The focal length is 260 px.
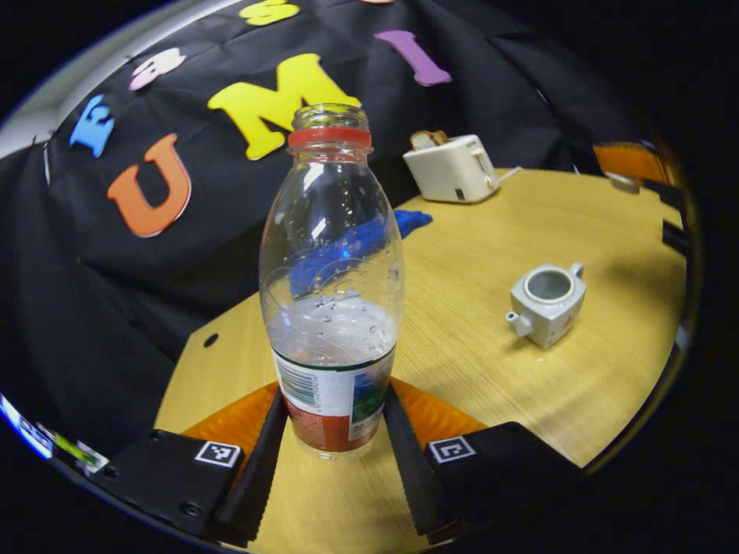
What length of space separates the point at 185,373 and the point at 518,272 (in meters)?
0.662

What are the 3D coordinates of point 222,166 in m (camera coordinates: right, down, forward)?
(-0.369, -0.333, 0.509)

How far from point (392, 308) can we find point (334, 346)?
3.0cm

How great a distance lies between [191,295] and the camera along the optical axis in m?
0.583

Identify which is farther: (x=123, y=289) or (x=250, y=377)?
(x=123, y=289)

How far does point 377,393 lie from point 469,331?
0.165 meters

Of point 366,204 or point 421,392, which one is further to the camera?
point 421,392

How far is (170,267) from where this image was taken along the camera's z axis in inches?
20.92

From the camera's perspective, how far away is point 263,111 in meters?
0.481

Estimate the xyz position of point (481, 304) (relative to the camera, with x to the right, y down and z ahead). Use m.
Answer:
(0.130, 0.034, 0.267)

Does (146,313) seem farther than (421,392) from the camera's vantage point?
Yes

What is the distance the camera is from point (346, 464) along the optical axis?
159 millimetres

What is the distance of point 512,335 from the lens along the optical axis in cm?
21.1

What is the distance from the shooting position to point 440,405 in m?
0.107

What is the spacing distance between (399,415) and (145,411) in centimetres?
80.2

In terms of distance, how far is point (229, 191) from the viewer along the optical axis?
1.754 feet

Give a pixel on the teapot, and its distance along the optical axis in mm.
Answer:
[547, 302], 161 mm

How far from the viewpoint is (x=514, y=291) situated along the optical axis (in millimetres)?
190

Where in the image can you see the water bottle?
(331, 269)
